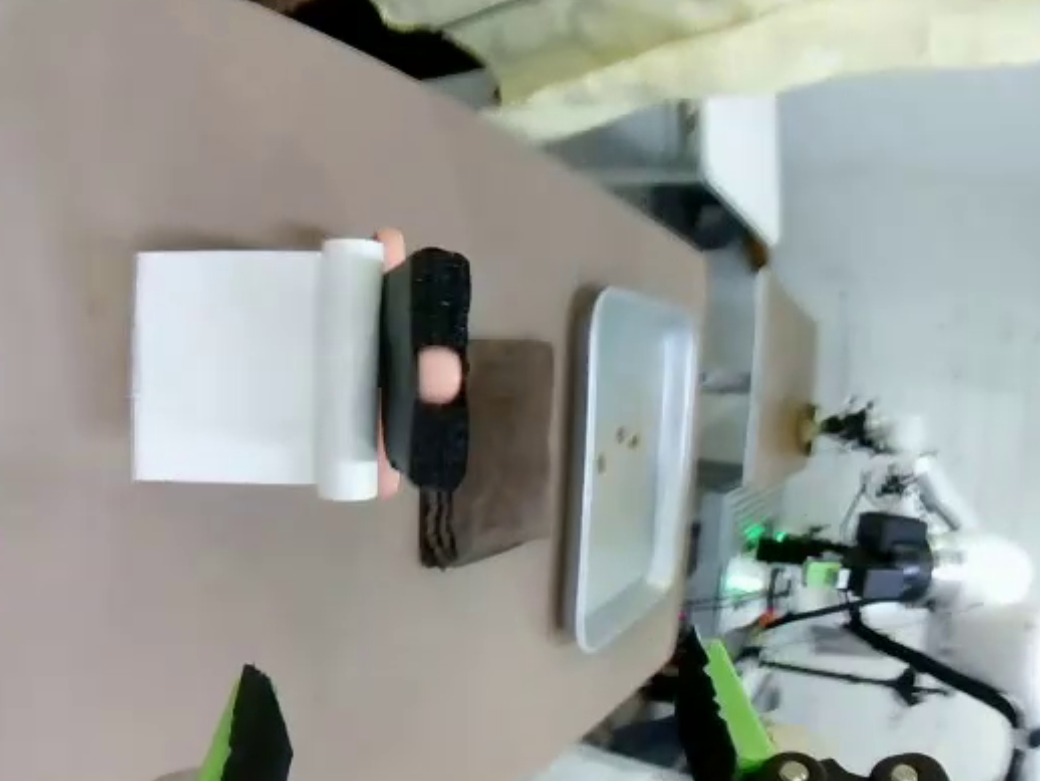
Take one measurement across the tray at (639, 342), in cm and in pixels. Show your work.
Physical span ≈ 36.5 cm
Opposite edges: (616, 635), (641, 296)
Span in the image = √((641 − 616)² + (635 − 296)²) = 340 px
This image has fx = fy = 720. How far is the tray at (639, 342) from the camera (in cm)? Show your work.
Depth = focal length × physical span / span in the image = 720 × 36.5 / 340 = 77.3 cm
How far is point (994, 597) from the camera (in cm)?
60.3
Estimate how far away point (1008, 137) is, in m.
2.679
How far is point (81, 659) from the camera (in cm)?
29.1
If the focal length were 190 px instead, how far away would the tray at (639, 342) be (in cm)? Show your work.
Depth = focal length × physical span / span in the image = 190 × 36.5 / 340 = 20.4 cm
